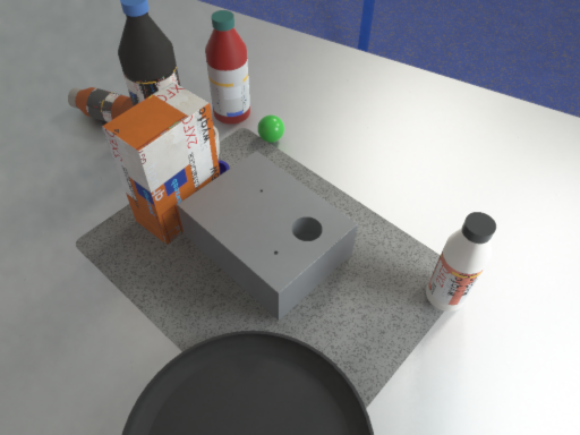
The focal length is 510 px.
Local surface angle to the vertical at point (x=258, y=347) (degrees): 63°
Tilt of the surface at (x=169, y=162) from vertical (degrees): 0°
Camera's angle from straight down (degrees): 38°
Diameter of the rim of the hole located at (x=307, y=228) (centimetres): 3.5 cm
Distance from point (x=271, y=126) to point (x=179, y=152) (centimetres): 19.8 cm
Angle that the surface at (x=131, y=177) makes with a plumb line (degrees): 0°
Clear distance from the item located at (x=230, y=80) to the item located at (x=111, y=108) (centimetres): 11.4 cm
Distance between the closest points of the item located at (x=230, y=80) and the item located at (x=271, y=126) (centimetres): 3.9 cm
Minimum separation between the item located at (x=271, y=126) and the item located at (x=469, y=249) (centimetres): 29.4 cm
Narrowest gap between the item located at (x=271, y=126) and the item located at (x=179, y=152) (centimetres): 11.1 cm
